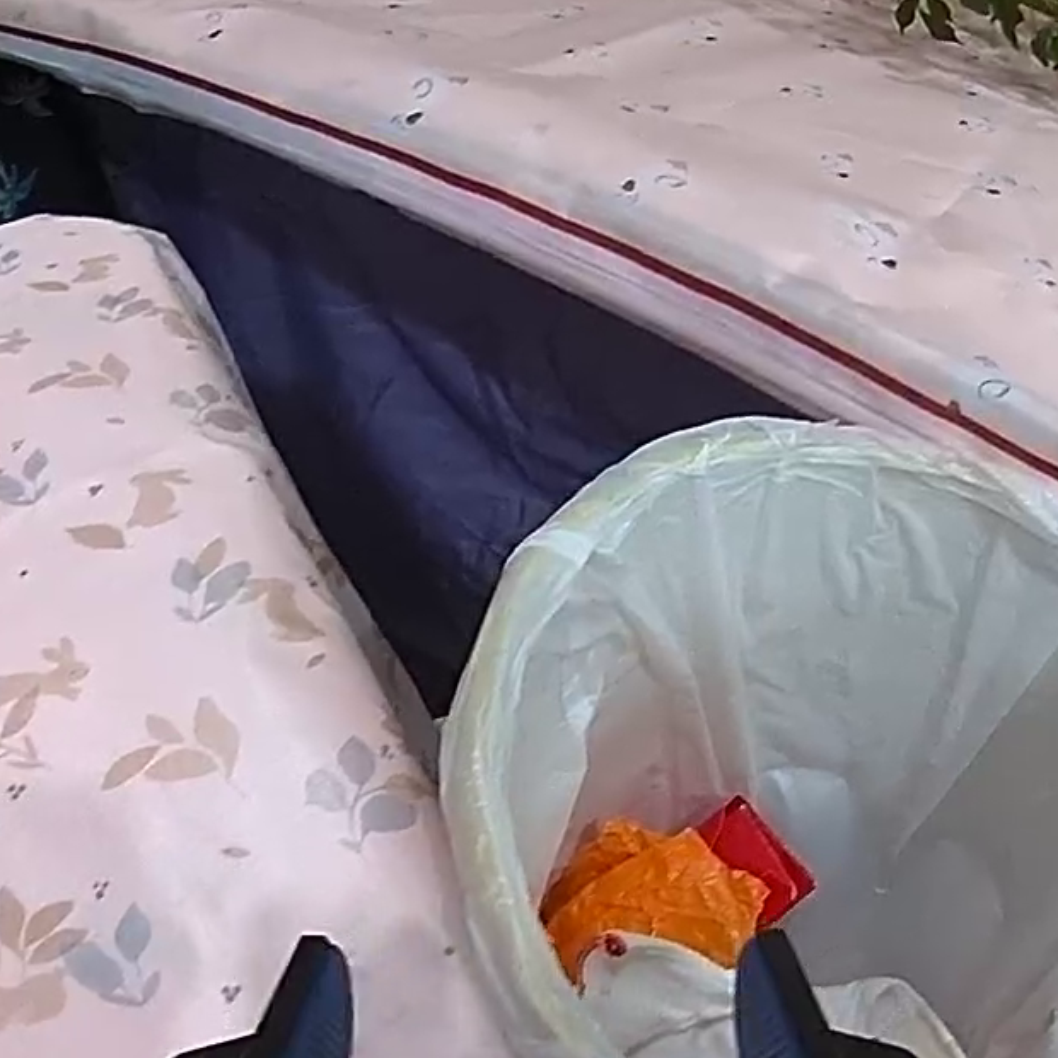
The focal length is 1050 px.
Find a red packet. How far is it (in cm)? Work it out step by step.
Location: (727, 816)
Endpoints: (720, 807), (791, 907)
Size in the image = sqrt((791 - 720)^2 + (907 - 807)^2) = 123 px
Real size: about 4.9 cm
Distance from the camera = focal length * real size / size in the image = 1050 * 4.9 / 123 = 41.8 cm
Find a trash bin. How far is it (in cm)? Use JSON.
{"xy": [1050, 785], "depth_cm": 34.9}
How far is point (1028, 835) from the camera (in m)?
0.365
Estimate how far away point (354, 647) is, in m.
0.276
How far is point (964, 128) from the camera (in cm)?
47.0
